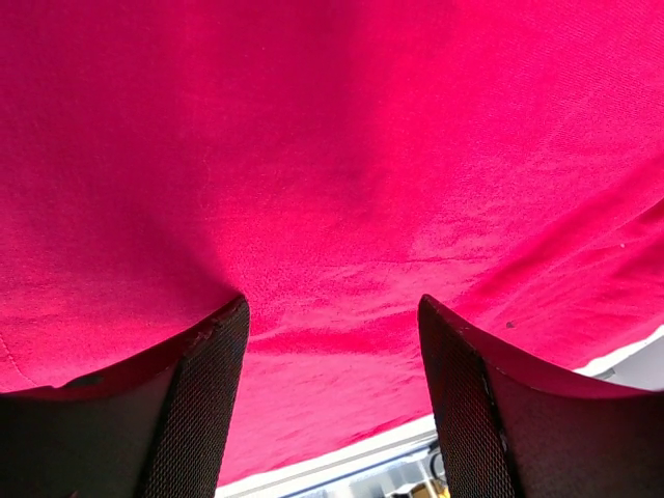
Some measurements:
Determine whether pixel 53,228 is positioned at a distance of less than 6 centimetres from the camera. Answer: No.
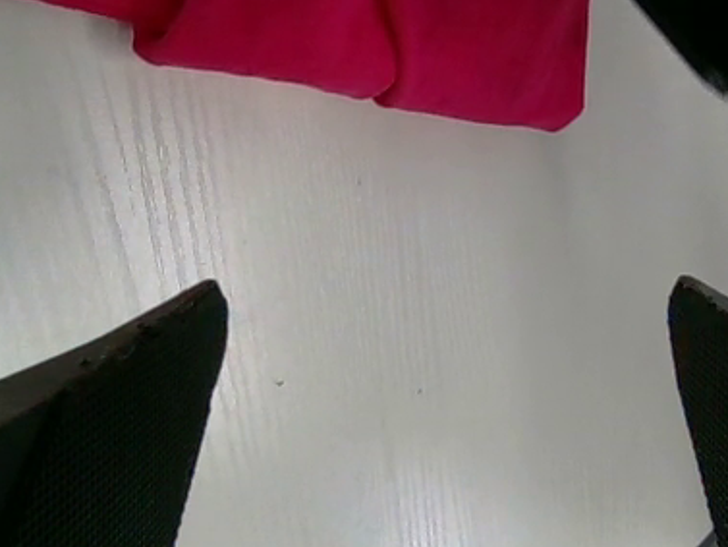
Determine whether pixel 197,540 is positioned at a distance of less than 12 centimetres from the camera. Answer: No.
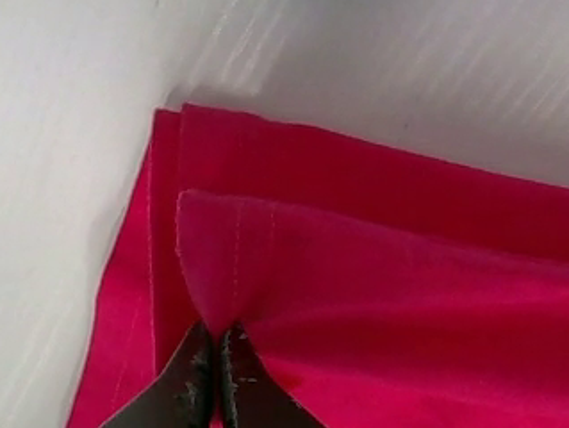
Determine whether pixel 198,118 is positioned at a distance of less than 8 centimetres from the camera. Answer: No.
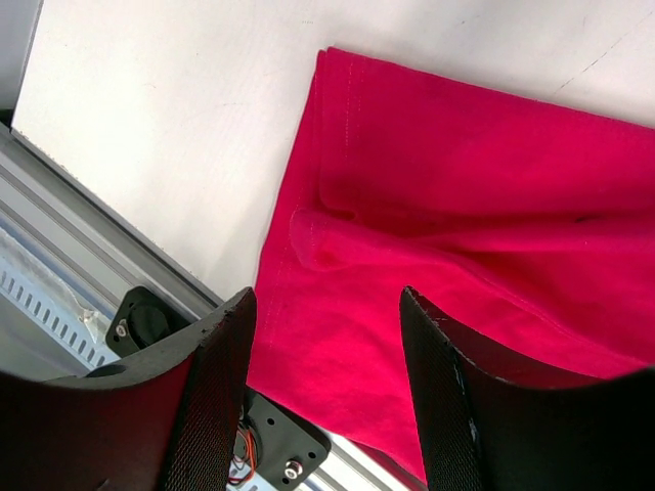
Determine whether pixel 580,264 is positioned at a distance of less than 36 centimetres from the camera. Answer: Yes.
